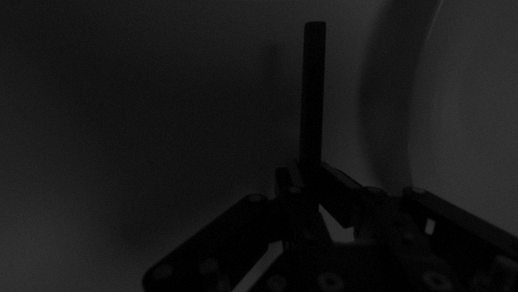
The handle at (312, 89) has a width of 0.4 inches.
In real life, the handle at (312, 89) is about 2.9 inches long.
